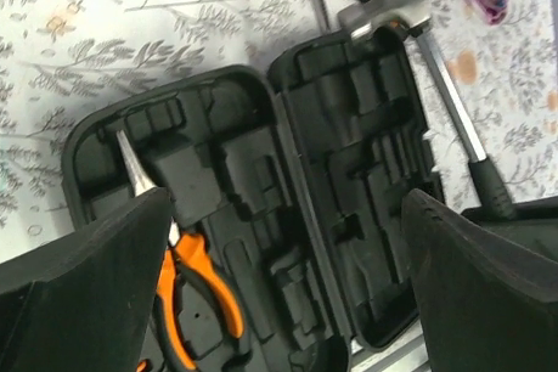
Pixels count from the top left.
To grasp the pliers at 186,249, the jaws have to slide left.
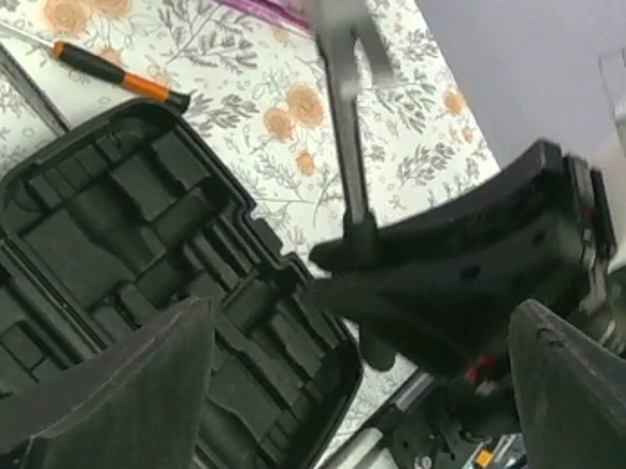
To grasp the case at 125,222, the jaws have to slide left.
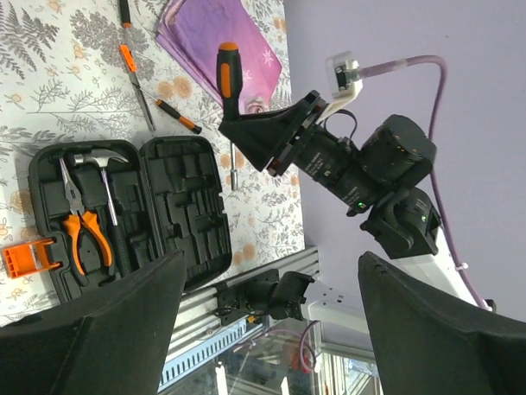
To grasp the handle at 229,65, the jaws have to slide left.
